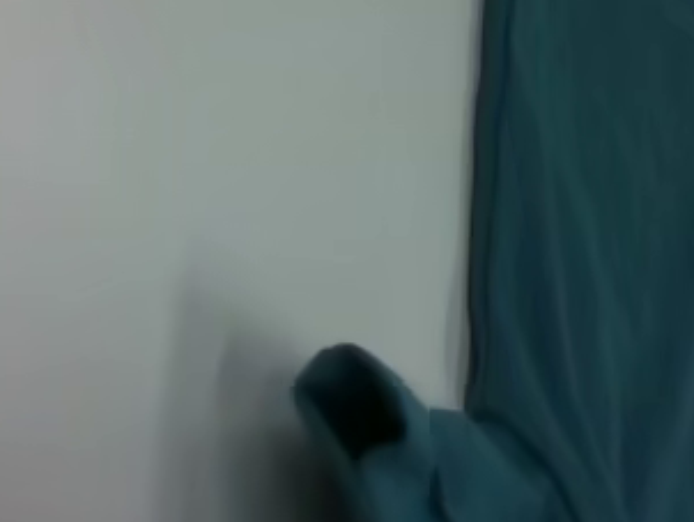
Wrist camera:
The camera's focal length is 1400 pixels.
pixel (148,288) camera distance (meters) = 0.211
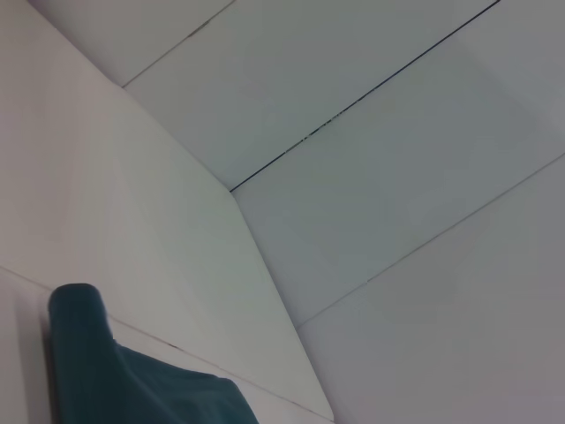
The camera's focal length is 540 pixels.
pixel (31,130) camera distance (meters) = 0.573
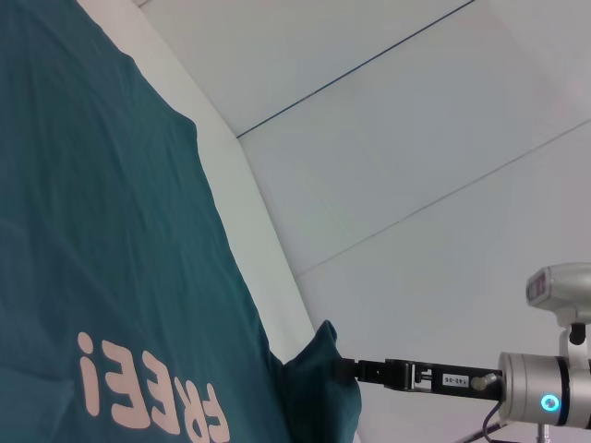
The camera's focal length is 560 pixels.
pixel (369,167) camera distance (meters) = 1.141
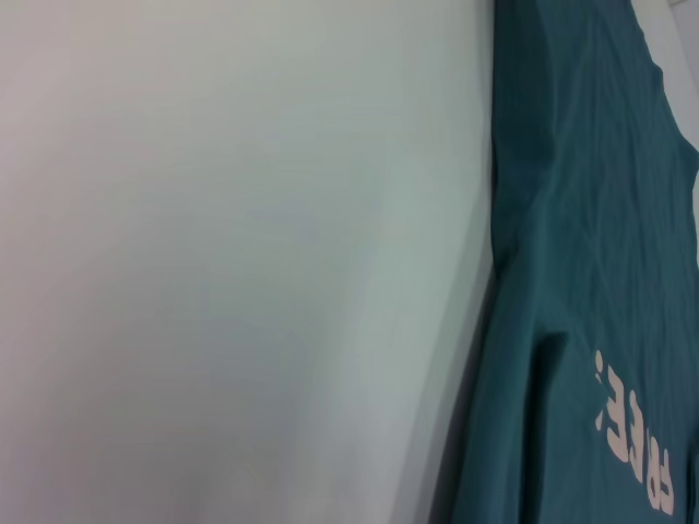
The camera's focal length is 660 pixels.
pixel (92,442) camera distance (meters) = 0.126
